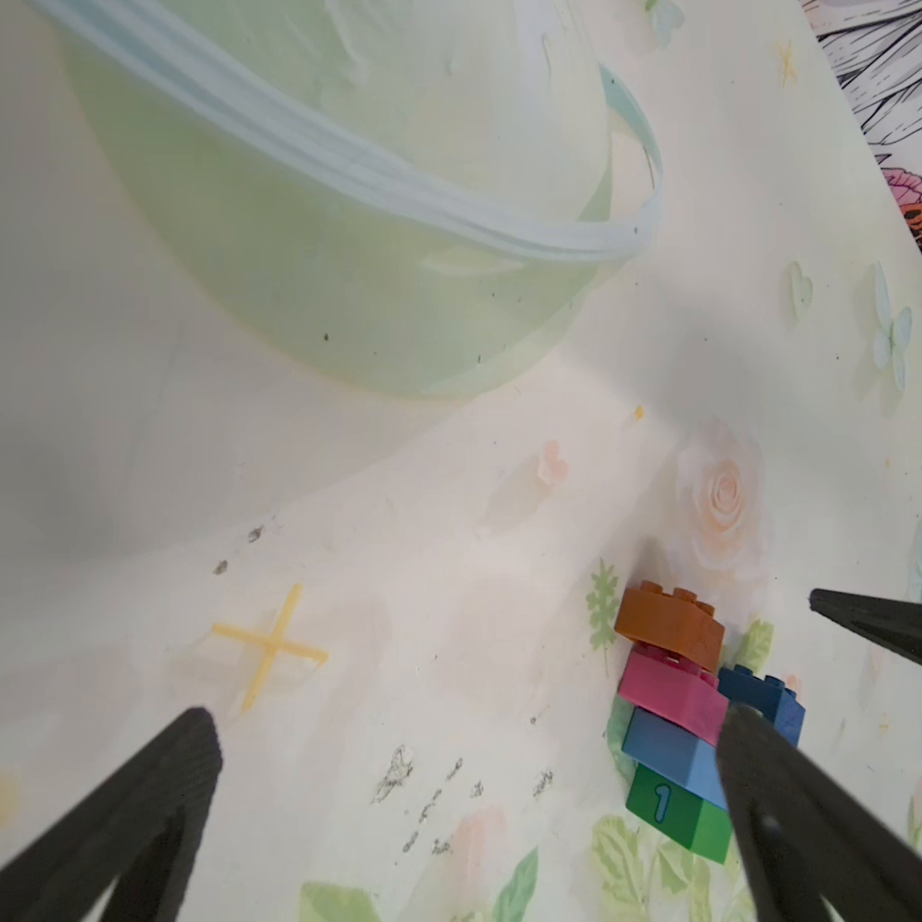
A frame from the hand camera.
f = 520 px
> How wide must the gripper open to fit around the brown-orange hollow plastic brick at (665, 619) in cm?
2.5 centimetres
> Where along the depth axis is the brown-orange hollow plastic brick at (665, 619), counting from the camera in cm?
21.5 centimetres
